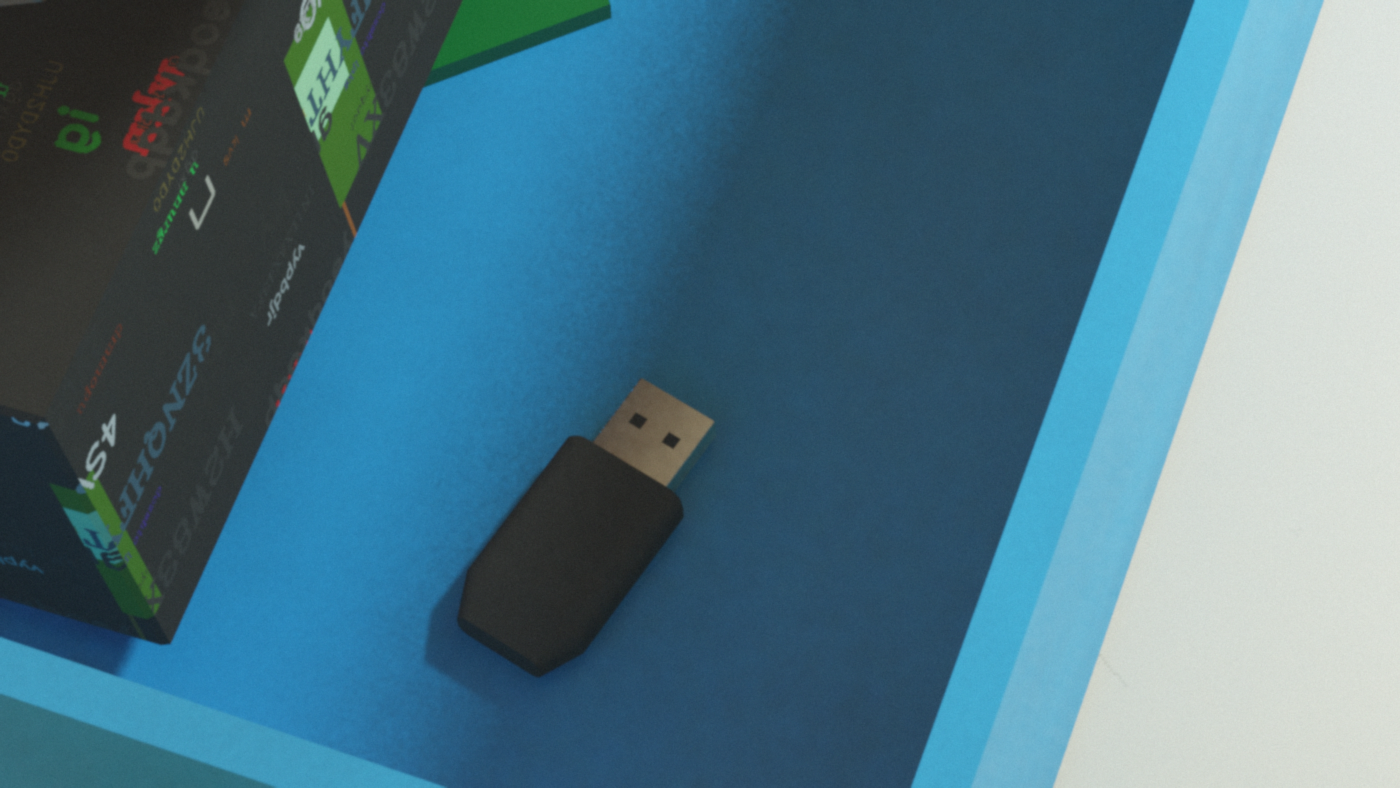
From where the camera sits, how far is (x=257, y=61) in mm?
493

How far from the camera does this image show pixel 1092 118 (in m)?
0.558

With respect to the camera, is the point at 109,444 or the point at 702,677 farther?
the point at 702,677

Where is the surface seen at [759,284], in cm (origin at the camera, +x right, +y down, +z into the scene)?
(0.8, -1.5, 54.7)

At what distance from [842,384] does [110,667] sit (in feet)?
0.340

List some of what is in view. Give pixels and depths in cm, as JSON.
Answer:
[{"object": "USB stick", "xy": [584, 533], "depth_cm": 52.3}]

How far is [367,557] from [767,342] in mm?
61

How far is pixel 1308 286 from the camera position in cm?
55.0

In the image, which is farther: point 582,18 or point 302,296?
point 582,18

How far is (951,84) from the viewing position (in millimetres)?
560

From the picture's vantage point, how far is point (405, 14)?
21.15 inches

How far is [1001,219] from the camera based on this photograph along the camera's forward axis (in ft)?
1.807

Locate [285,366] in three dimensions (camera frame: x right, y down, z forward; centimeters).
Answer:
(-5.4, -0.4, 52.8)

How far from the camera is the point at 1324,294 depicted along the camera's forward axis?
54.9 centimetres

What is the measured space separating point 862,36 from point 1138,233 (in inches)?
6.03

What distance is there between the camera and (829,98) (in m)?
0.560

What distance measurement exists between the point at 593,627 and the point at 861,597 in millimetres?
36

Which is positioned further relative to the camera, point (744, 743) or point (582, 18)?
point (582, 18)
